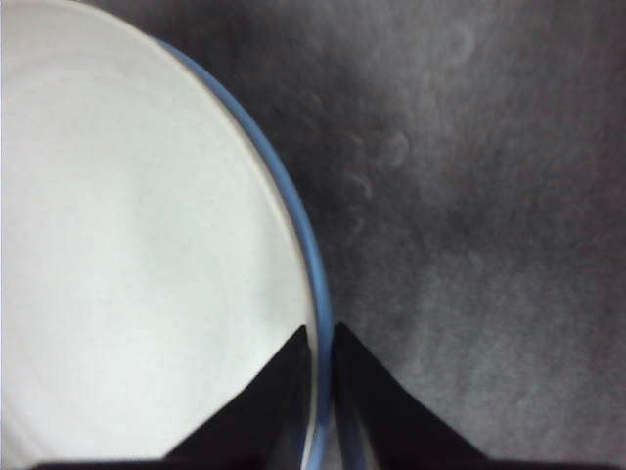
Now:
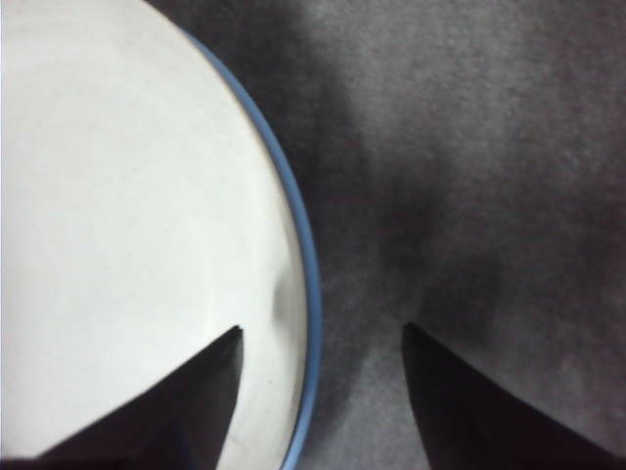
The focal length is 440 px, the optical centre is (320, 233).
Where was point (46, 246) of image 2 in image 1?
out of view
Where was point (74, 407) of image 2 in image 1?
out of view
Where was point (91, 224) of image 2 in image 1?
out of view
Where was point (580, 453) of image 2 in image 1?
on the gripper
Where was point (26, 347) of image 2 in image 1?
out of view
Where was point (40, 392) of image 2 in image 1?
out of view
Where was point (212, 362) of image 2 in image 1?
on the gripper
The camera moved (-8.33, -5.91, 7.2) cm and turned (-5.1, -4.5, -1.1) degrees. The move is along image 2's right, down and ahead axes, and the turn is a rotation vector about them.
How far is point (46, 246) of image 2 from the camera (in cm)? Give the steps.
Same point in image 1: out of view, so can't triangulate
Depth by eye ~ 16.6 cm
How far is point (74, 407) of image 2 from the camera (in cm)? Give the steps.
Same point in image 1: out of view, so can't triangulate
Depth by eye ~ 16.4 cm
